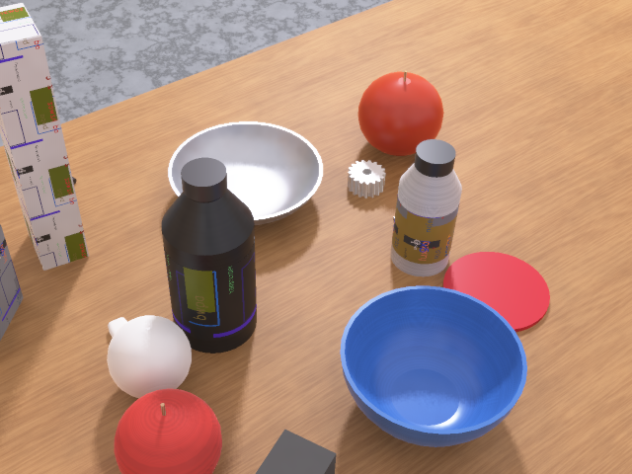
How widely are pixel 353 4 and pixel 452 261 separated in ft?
5.735

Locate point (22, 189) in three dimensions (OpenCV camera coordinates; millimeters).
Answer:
(-218, -36, 643)

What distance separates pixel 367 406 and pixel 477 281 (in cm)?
19.2

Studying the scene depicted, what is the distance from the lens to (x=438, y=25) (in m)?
1.003

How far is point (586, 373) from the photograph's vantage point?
646mm

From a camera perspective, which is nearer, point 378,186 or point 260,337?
point 260,337

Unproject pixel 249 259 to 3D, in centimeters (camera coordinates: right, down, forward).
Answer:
(-4.7, 1.6, 60.5)

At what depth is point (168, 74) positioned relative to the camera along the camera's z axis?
208.0cm

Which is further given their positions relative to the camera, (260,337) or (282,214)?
(282,214)

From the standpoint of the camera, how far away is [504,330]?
2.005 ft

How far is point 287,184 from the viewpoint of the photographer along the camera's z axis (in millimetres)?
784

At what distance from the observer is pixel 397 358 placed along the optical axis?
64.2 cm

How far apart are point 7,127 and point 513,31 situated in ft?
2.019

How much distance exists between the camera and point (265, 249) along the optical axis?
730mm

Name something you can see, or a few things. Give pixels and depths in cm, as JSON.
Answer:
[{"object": "gear", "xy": [365, 179], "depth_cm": 77.4}, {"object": "ball", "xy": [148, 355], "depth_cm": 58.0}]

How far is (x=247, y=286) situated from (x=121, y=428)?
0.448 feet

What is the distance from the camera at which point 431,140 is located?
662 mm

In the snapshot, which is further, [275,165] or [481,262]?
[275,165]
